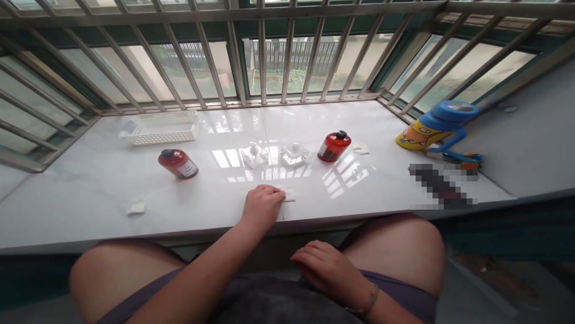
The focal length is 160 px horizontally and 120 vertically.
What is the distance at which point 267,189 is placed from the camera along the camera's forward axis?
1.434 feet

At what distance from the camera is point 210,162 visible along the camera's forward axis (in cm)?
168.9

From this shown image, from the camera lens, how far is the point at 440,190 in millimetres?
543

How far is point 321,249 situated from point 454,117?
0.58 metres

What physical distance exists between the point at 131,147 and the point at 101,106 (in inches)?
14.70

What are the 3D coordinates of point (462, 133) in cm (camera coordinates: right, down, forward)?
(49.4, -11.2, 53.8)

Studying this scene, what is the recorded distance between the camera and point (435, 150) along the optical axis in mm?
623

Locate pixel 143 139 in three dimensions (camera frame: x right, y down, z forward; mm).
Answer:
(-535, -109, 531)

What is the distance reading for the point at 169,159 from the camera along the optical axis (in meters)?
0.40

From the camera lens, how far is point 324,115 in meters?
0.87

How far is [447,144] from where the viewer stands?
579 millimetres

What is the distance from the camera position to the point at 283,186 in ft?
1.65

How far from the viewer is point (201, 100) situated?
0.68 m

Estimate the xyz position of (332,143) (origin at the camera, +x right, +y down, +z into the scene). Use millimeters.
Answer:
(132, -74, 513)

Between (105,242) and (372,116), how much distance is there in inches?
46.31
